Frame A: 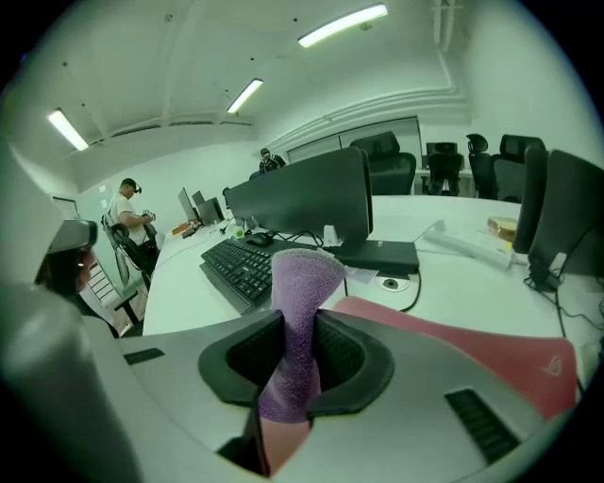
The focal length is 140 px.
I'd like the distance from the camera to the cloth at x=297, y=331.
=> The estimated depth of the cloth at x=297, y=331 from the camera is 3.4 inches.
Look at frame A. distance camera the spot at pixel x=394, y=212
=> The image puts the spot at pixel x=394, y=212 at a depth of 20.9 inches.
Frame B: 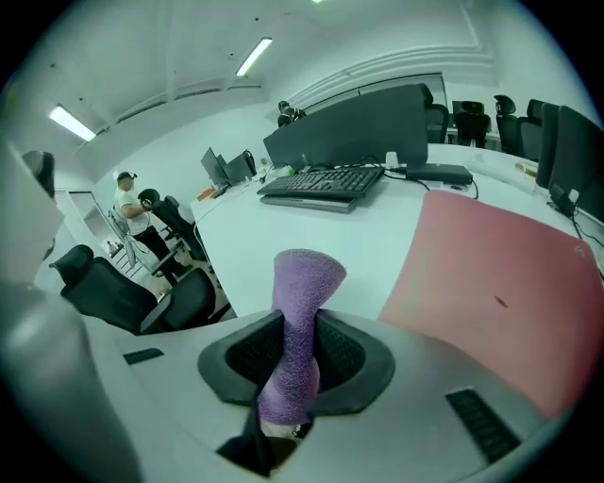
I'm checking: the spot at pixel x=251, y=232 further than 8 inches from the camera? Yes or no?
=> Yes.
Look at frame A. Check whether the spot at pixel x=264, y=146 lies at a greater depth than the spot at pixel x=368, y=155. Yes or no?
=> Yes.
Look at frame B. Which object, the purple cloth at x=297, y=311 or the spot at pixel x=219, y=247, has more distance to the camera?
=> Between the purple cloth at x=297, y=311 and the spot at pixel x=219, y=247, the greater distance from the camera belongs to the spot at pixel x=219, y=247.
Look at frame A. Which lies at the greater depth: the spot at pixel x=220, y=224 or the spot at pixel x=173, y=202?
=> Comparing the spot at pixel x=173, y=202 and the spot at pixel x=220, y=224, the more distant object is the spot at pixel x=173, y=202.
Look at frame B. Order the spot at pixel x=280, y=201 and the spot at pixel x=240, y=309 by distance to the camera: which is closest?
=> Between the spot at pixel x=280, y=201 and the spot at pixel x=240, y=309, the one more in the foreground is the spot at pixel x=240, y=309.
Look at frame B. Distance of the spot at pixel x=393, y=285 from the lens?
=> Along the camera's viewing axis, the spot at pixel x=393, y=285 is 5.5 inches out.
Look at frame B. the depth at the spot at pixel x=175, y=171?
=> Measured from the camera, the spot at pixel x=175, y=171 is 97.4 inches away.
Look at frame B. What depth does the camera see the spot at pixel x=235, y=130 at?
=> The spot at pixel x=235, y=130 sits 121.4 inches from the camera.
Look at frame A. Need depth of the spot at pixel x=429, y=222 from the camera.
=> The spot at pixel x=429, y=222 has a depth from the camera of 15.2 inches.
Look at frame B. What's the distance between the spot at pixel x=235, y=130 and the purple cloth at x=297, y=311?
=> The estimated distance from the purple cloth at x=297, y=311 to the spot at pixel x=235, y=130 is 178.6 inches.
